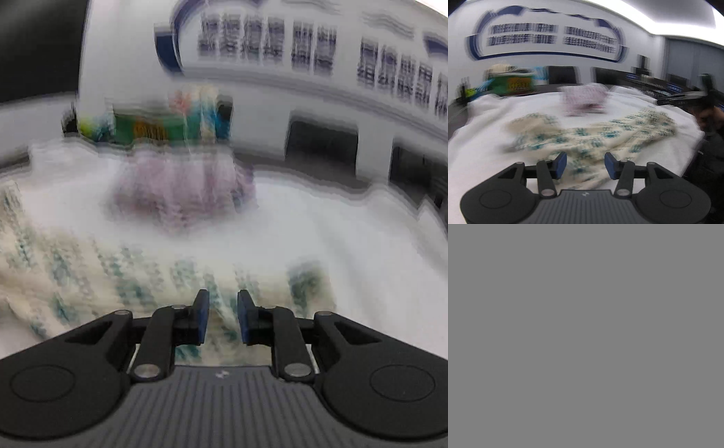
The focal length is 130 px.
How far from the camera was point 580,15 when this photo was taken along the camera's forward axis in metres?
2.17

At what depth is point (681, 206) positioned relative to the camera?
0.04m

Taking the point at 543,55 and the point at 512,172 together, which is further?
the point at 543,55

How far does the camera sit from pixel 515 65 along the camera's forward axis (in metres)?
2.07

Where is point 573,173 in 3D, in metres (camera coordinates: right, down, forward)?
(-0.018, 0.073, 0.181)

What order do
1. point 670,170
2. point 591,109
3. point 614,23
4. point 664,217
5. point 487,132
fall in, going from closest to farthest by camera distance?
point 664,217, point 670,170, point 487,132, point 591,109, point 614,23

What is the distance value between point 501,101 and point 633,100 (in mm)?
690

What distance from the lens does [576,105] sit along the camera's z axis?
41.6 centimetres

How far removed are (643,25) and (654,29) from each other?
0.47 metres

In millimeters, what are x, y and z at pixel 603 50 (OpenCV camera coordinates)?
(456, -1955, 2894)

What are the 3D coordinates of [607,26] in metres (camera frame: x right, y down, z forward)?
(0.584, -2.629, 2.600)

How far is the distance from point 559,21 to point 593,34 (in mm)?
919

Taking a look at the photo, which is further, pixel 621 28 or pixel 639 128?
pixel 621 28

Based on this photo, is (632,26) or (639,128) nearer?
(639,128)

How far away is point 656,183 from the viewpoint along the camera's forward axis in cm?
6.1

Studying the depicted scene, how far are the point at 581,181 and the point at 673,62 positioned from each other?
4.98 m

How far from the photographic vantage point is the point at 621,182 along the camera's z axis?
69 mm

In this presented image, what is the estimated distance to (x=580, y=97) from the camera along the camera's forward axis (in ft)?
1.39

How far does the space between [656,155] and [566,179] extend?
0.682 ft

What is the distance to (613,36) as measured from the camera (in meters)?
2.83

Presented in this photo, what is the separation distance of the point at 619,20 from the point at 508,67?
3241 mm

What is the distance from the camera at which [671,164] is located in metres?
0.23

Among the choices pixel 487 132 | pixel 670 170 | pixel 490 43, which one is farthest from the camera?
pixel 490 43
